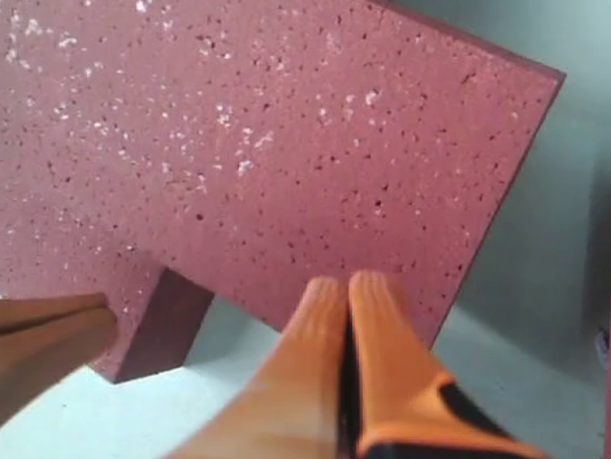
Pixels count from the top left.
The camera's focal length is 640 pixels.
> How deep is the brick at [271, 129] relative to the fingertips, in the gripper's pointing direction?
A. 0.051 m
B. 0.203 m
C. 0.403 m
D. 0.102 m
D
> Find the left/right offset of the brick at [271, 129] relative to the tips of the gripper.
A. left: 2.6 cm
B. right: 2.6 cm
A
